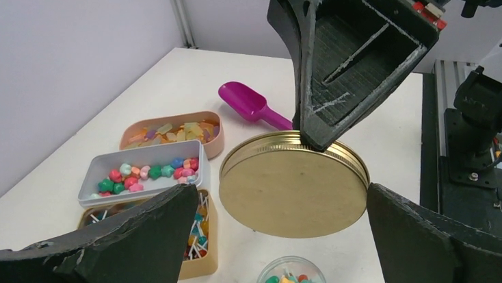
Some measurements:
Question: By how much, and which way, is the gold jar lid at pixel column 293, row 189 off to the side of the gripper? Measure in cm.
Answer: Right: 0.5 cm.

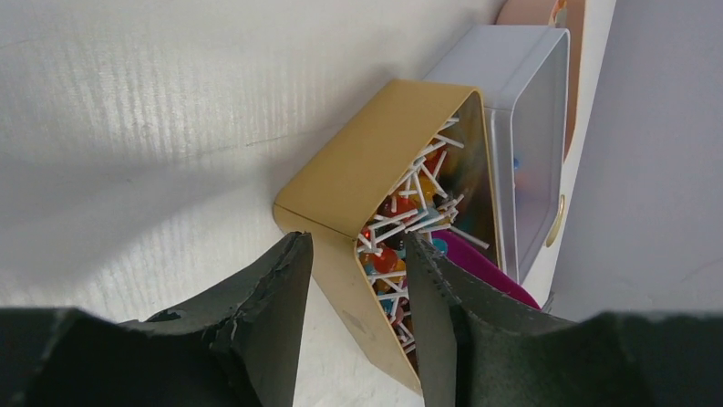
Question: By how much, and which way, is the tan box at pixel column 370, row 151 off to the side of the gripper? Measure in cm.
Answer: Right: 0.5 cm.

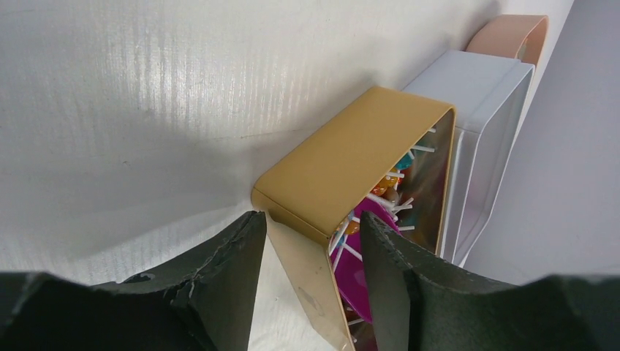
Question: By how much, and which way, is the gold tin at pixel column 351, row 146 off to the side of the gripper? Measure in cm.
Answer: Right: 1.9 cm.

